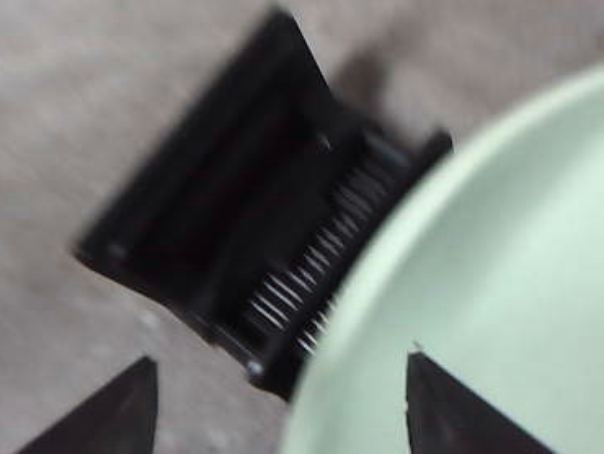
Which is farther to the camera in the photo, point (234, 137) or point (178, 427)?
point (178, 427)

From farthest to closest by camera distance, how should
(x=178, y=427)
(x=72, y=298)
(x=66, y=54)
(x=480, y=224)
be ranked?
(x=66, y=54)
(x=72, y=298)
(x=178, y=427)
(x=480, y=224)

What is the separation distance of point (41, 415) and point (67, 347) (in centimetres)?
3.1

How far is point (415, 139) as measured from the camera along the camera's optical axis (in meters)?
0.320

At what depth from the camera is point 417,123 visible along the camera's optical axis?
32.2cm

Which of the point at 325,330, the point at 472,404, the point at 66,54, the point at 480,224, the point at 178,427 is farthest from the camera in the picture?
the point at 66,54

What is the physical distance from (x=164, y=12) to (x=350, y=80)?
0.106 metres

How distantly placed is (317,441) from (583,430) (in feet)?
0.374

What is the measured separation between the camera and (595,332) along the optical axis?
215 millimetres

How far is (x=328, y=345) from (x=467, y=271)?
4.9cm

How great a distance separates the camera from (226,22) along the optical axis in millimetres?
357

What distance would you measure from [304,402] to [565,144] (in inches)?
3.51

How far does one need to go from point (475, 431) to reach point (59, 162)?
30.2 centimetres

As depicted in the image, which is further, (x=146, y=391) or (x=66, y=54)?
(x=66, y=54)

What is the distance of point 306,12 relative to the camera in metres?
0.348

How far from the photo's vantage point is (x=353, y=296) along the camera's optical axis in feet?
0.476

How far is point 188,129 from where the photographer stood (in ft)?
0.856

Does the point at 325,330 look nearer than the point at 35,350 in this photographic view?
Yes

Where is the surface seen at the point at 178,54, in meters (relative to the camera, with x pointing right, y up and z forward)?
(-0.061, 0.085, 0.357)

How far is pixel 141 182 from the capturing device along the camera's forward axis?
0.844 ft

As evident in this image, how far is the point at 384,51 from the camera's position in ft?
1.096

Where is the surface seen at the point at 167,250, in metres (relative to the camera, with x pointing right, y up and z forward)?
(-0.049, -0.009, 0.267)

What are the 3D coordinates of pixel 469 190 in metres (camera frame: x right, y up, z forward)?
(0.035, 0.008, 0.154)
